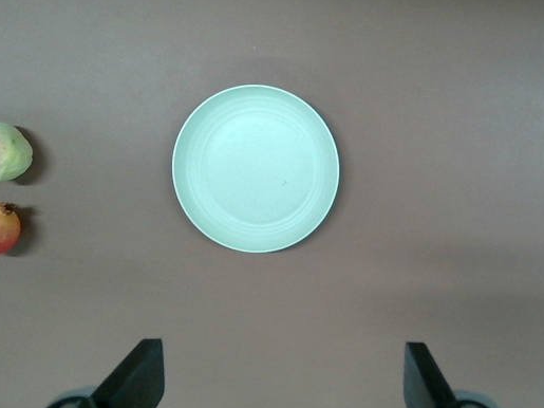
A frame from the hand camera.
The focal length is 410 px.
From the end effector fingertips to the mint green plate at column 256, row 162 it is 431 mm.
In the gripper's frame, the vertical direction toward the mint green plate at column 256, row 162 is up.
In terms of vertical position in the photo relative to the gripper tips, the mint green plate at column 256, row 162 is further up.
